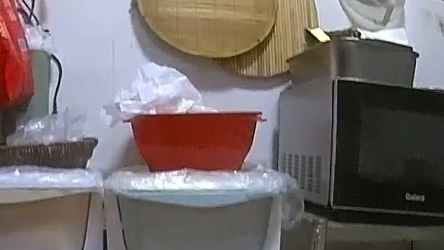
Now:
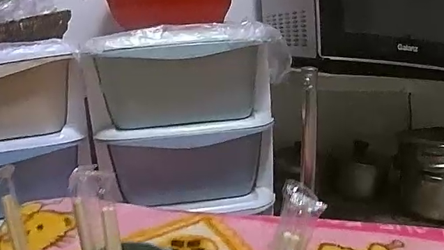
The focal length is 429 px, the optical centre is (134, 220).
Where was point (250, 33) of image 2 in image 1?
[268, 185]
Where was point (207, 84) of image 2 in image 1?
[222, 229]
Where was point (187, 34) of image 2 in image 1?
[209, 181]
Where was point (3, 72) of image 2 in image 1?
[28, 197]
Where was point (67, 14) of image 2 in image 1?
[93, 141]
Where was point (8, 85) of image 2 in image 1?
[32, 209]
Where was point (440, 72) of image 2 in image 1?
out of view
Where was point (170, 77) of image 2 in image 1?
[188, 221]
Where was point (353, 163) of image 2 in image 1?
out of view
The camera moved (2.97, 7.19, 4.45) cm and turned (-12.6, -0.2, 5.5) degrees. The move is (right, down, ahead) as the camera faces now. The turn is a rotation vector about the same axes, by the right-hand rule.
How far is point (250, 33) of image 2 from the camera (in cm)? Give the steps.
In image 1: (268, 185)
Lens distortion: too large to triangulate
Estimated depth: about 67.5 cm
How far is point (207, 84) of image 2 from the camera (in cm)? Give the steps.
In image 1: (222, 229)
Lens distortion: too large to triangulate
Estimated depth: about 73.2 cm
